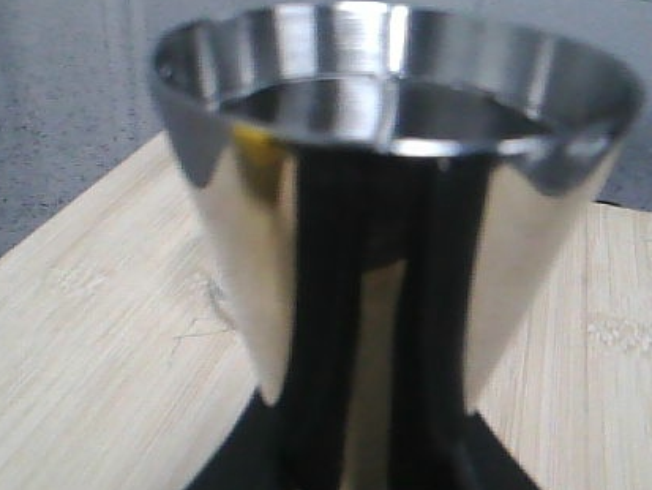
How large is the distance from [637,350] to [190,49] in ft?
0.604

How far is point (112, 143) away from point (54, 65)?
0.108 metres

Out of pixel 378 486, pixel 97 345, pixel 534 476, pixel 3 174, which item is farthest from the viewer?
pixel 3 174

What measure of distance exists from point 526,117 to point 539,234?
0.108 ft

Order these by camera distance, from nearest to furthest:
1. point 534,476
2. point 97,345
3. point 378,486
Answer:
point 378,486 < point 534,476 < point 97,345

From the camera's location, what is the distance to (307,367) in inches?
2.80

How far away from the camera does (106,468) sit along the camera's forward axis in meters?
0.180

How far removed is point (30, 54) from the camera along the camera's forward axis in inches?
17.99

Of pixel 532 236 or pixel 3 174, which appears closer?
pixel 532 236

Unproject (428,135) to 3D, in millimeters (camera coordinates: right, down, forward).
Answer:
(12, -13, 91)

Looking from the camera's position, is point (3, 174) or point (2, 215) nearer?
point (2, 215)

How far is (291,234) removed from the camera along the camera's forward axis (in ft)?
0.193

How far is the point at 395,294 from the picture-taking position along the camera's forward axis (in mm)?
61

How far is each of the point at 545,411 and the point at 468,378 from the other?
0.137 m

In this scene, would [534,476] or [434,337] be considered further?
[534,476]

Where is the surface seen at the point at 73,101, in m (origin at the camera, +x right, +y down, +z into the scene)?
(-0.128, -0.073, 0.401)

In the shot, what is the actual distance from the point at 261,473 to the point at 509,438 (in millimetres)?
122

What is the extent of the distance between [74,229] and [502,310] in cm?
21.9

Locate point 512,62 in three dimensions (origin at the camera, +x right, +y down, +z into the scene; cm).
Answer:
(2.2, -2.2, 9.1)

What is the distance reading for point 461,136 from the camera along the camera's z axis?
90mm

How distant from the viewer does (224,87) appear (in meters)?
0.086

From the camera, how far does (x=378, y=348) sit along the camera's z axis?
0.217 feet

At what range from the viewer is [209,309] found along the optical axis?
0.232m
